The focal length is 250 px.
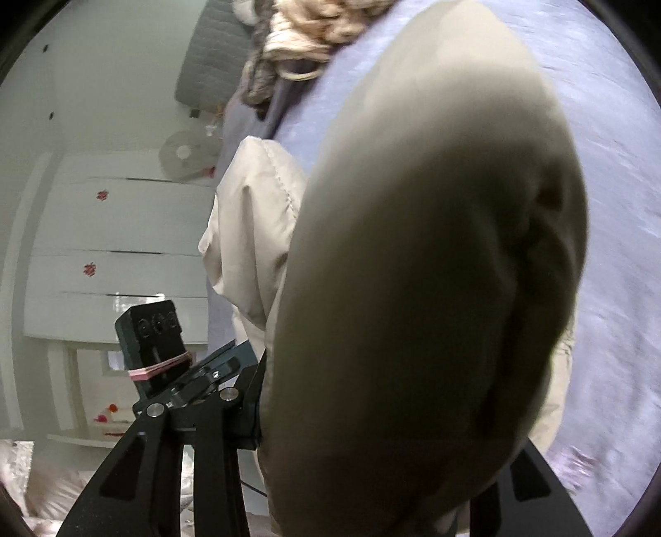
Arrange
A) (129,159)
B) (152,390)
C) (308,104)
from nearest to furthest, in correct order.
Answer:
(152,390) → (308,104) → (129,159)

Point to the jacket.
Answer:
(433,268)

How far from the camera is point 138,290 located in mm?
1676

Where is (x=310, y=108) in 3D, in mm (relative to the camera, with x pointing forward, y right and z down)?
(478, -28, -389)

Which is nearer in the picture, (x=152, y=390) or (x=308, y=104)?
(x=152, y=390)

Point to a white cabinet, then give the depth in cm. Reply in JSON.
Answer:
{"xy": [115, 256], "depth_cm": 157.5}

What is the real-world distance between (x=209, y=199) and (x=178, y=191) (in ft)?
1.046

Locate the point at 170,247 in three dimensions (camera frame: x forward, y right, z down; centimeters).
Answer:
(187.1, -129.9, -27.5)

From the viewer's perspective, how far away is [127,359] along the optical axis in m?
0.171

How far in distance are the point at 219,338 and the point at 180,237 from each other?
1336 mm

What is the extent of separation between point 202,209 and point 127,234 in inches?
28.81

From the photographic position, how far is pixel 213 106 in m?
1.398

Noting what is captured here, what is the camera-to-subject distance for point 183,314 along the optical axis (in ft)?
6.139

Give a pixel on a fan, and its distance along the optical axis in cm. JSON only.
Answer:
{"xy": [186, 154], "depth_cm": 181.4}

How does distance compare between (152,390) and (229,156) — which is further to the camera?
(229,156)

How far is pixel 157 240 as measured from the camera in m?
1.809

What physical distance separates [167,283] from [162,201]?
735mm

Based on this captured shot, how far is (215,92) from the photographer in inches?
50.12

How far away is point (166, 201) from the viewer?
1.867 meters

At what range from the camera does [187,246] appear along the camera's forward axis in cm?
195.5
